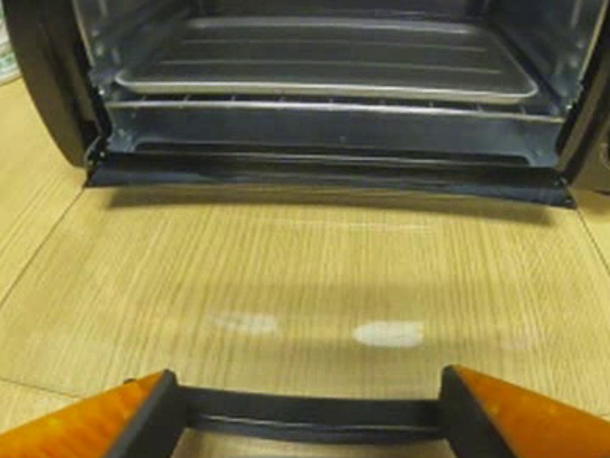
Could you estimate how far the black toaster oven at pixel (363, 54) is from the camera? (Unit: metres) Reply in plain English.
The distance from the camera to the black toaster oven at pixel (363, 54) is 0.30m.
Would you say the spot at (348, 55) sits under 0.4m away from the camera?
Yes
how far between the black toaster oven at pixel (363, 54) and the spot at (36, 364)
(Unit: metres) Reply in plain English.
The straight-line distance between the black toaster oven at pixel (363, 54) and the spot at (36, 364) is 0.27m.
